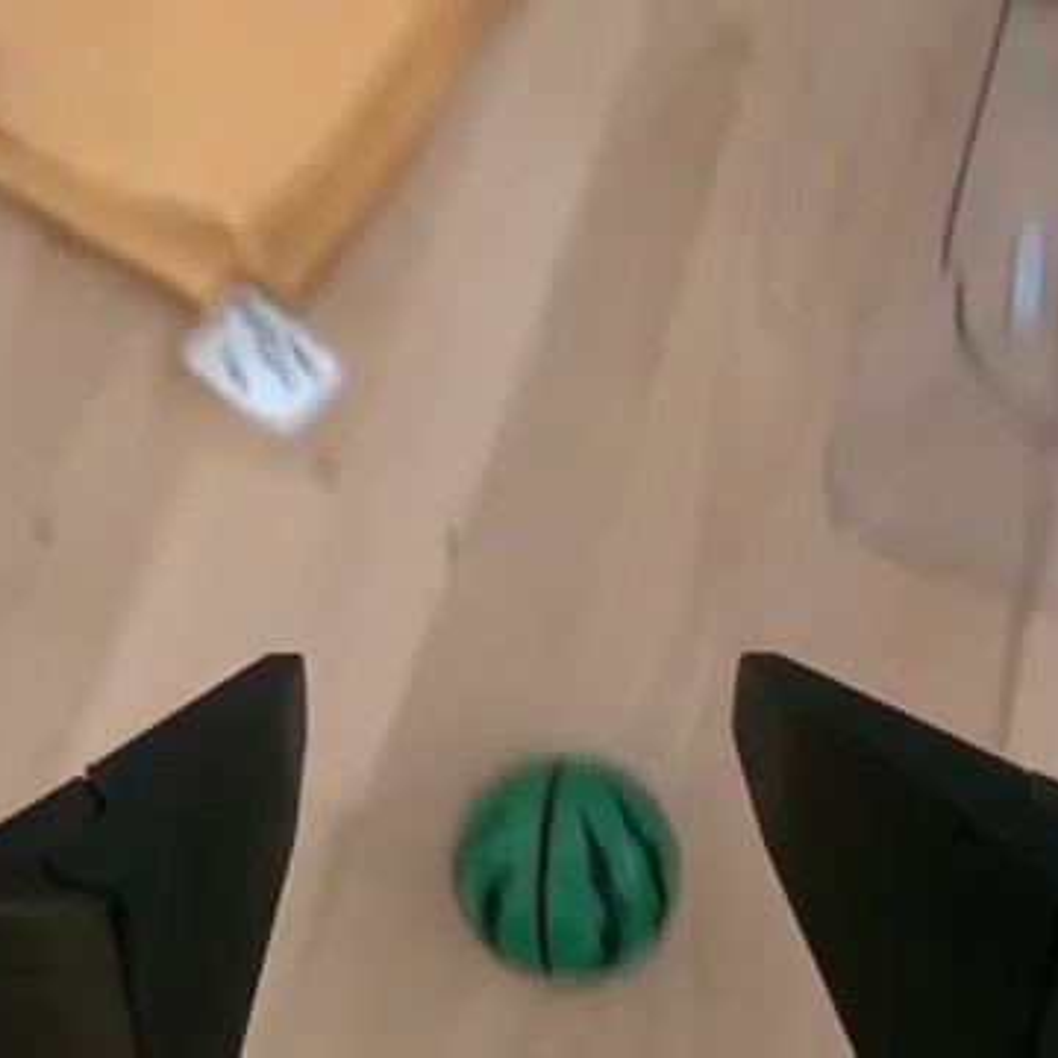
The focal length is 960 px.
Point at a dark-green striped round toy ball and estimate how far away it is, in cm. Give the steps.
Location: (568, 841)
Edges: (567, 756), (567, 980)
Size in pixels = 980 − 756 = 224 px
Actual size ≈ 5.8 cm
Distance from the camera = focal length × actual size / size in pixels = 960 × 5.8 / 224 = 24.9 cm
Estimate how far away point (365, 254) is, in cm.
35.8
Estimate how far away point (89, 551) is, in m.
0.322
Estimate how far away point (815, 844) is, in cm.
8.9
